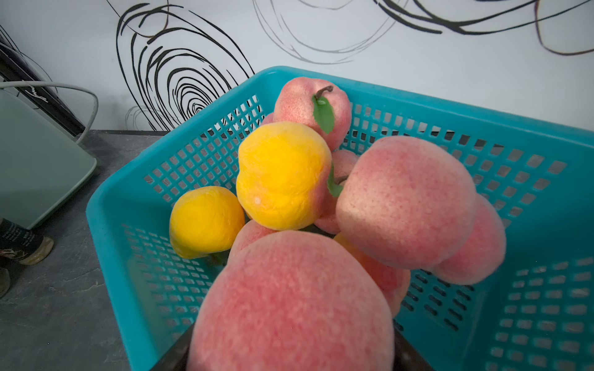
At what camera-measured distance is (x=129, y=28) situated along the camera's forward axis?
1.186ft

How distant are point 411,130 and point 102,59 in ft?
1.902

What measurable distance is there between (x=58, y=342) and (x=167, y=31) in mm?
425

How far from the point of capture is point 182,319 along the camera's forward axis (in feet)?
0.454

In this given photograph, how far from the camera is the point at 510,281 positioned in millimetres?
167

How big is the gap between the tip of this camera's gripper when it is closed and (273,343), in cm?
4.3

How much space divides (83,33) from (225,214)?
0.481 m

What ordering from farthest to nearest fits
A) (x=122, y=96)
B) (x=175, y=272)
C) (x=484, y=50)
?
(x=122, y=96), (x=484, y=50), (x=175, y=272)

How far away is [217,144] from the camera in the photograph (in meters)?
0.269

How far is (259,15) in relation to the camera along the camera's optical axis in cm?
29.5

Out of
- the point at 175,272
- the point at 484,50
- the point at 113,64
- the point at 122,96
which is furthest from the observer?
the point at 122,96

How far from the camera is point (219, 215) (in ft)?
0.660

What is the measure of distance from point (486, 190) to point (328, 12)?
0.864 feet

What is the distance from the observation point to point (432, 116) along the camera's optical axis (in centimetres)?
17.7

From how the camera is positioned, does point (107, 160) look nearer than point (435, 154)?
No

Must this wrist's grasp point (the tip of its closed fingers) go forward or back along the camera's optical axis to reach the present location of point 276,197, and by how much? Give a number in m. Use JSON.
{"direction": "forward", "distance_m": 0.043}

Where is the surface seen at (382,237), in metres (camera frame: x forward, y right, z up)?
(0.106, 0.047, -0.025)

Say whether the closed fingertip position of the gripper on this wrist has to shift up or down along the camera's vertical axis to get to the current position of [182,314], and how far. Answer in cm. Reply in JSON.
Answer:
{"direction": "down", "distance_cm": 3.3}

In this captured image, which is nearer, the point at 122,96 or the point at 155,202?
the point at 155,202

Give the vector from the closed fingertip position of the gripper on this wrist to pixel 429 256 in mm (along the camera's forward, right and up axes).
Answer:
(6, 67, 18)

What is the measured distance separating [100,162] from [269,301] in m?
0.560

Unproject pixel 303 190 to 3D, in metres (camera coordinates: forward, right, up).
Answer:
(0.138, 0.008, -0.004)

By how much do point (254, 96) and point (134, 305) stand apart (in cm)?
24.6

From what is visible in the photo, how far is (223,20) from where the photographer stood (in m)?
0.312

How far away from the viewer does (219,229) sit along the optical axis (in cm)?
19.8

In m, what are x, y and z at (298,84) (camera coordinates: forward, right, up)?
(0.196, 0.008, 0.088)
